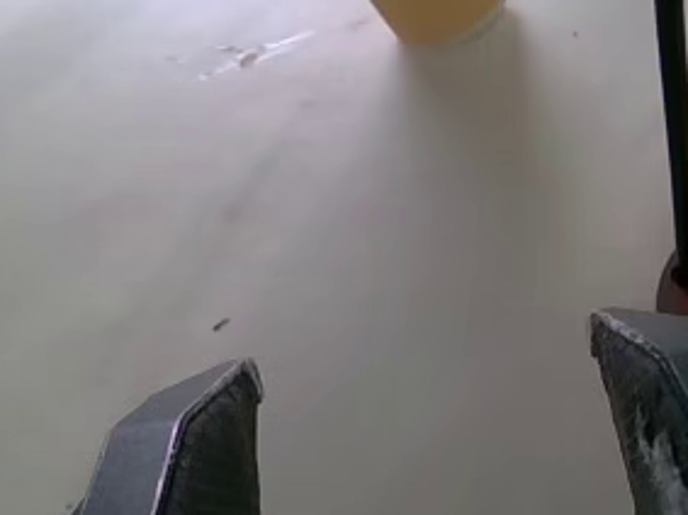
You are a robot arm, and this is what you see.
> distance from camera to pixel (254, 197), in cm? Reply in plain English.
Looks like 38.4 cm.
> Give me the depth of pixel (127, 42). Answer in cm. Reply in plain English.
51.0 cm or so.
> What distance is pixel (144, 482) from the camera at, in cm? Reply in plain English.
7.4 cm or so.
